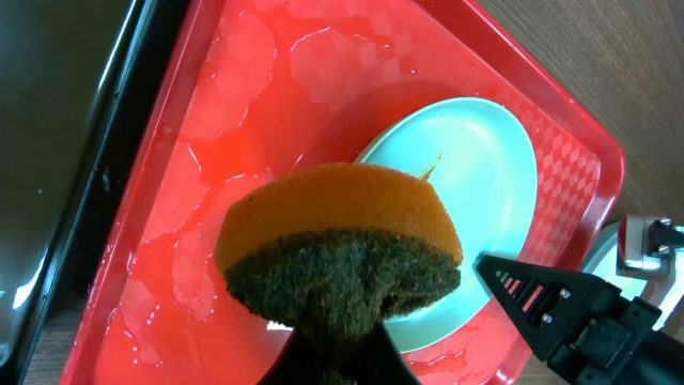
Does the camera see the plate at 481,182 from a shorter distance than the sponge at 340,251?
Nope.

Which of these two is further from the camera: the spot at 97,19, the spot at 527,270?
The spot at 527,270.

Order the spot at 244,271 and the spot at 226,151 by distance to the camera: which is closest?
The spot at 244,271.

